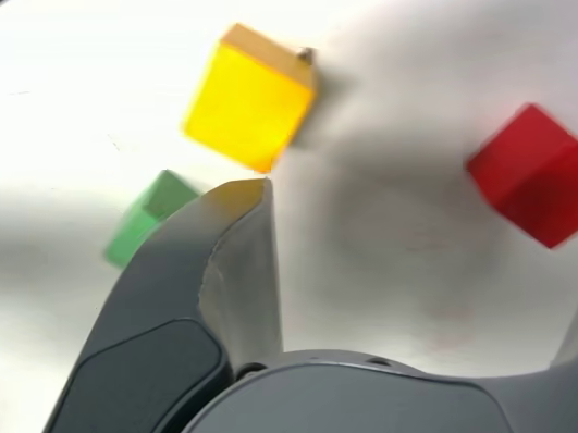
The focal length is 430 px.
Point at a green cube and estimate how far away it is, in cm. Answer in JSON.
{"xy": [146, 220], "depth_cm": 19.5}
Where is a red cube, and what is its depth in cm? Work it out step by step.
Location: (543, 175)
Edge pixels: (511, 221), (577, 139)
Size in pixels = sqrt((577 - 511)**2 + (221 - 139)**2) = 105 px
Real size ~ 4.0 cm
Distance = focal length * real size / size in pixels = 430 * 4.0 / 105 = 16.4 cm
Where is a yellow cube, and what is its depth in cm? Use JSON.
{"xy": [249, 98], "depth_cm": 15.9}
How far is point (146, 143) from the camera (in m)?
0.218
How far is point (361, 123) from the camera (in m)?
0.202
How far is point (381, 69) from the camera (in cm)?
18.8
